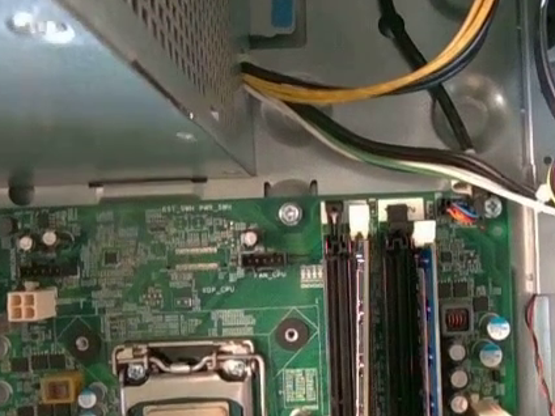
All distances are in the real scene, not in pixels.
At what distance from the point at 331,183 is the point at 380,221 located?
0.031m

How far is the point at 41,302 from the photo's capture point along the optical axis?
0.609 feet

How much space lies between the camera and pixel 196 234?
0.191 m

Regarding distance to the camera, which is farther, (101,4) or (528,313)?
(528,313)

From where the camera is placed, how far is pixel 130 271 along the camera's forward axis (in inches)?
7.57

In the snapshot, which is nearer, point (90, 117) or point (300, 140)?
point (90, 117)

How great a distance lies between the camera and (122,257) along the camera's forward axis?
0.633 feet

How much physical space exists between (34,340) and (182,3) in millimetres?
142

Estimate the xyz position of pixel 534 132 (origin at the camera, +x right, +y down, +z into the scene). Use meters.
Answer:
(0.097, -0.029, 0.190)

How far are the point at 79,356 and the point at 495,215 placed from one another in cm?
15.8

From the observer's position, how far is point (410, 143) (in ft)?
0.643

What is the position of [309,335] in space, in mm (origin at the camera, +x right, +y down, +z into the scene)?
(12, 46, 185)

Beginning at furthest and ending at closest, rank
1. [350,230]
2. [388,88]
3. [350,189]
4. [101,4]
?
[350,189]
[350,230]
[388,88]
[101,4]

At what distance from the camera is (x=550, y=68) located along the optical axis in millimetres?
128

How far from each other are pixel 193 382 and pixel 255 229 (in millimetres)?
59

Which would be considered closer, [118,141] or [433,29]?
[118,141]

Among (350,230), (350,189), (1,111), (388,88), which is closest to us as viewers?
(1,111)

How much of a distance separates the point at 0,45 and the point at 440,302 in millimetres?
151

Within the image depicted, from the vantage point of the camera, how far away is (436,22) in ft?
0.654

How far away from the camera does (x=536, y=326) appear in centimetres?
18.7

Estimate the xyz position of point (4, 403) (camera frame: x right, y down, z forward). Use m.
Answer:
(-0.099, 0.071, 0.192)

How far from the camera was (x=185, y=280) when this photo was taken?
19.0 cm
